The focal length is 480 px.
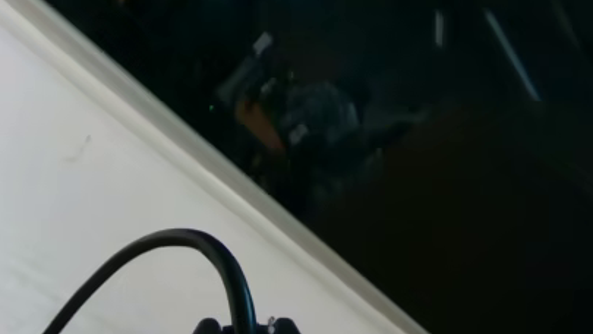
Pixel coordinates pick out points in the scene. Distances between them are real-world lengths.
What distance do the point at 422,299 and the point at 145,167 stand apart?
0.515 m

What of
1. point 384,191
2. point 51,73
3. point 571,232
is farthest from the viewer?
point 571,232

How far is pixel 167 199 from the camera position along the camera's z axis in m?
0.476

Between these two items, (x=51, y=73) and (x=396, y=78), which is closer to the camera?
(x=51, y=73)

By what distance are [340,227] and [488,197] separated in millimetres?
221

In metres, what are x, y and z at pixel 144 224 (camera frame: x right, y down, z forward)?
(-0.159, 0.060, 0.483)

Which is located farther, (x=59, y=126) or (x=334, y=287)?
(x=334, y=287)

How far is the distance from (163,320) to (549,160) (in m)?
0.574

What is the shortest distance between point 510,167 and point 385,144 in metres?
0.194

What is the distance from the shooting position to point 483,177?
70.2 cm

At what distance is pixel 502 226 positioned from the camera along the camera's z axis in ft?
2.443

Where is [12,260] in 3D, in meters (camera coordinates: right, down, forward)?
(-0.296, 0.097, 0.464)

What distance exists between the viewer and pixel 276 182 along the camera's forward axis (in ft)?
2.033

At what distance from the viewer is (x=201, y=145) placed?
0.495 metres

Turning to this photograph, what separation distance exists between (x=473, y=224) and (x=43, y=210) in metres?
0.587

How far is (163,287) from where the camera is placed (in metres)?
0.529

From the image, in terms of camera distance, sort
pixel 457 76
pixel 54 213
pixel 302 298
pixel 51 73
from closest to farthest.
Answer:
1. pixel 51 73
2. pixel 54 213
3. pixel 302 298
4. pixel 457 76

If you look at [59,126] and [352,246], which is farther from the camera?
[352,246]

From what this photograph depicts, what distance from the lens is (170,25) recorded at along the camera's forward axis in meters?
0.515

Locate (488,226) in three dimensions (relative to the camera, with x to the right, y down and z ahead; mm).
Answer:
(284, 89, 739)

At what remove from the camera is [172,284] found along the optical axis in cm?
52.9

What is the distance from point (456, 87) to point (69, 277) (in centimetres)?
52.3

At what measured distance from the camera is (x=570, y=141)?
0.706 metres
